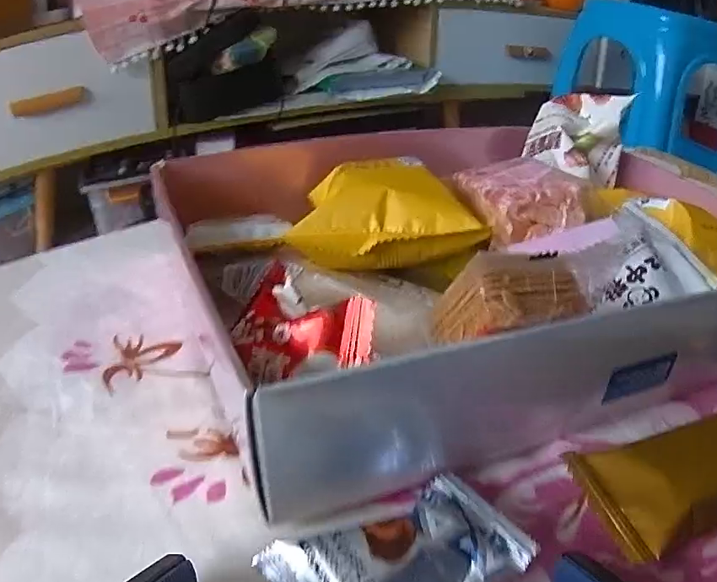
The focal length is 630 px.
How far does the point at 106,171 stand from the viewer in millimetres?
1011

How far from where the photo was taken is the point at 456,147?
34.8cm

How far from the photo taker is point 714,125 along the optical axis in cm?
157.4

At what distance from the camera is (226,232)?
0.256 m

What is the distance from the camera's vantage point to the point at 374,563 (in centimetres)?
13.4

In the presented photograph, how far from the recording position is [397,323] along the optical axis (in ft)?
0.663

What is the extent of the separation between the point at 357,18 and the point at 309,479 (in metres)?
1.193

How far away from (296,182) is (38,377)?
0.519ft

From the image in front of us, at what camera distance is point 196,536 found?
0.159 m

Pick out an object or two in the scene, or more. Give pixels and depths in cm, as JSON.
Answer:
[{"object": "snack box", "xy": [546, 391], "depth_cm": 17.3}, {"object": "silver packet", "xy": [396, 576], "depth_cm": 13.3}]

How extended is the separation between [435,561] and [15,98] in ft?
3.215

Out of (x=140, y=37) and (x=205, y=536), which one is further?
(x=140, y=37)

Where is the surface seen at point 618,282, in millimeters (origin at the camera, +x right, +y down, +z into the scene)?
(90, -5, 207)

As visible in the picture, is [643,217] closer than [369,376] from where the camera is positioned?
No

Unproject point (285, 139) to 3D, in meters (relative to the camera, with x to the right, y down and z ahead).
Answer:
(-0.135, -0.286, 1.151)

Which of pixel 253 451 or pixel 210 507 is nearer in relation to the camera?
pixel 253 451

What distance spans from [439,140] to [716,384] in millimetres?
197

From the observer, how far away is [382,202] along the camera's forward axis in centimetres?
23.1
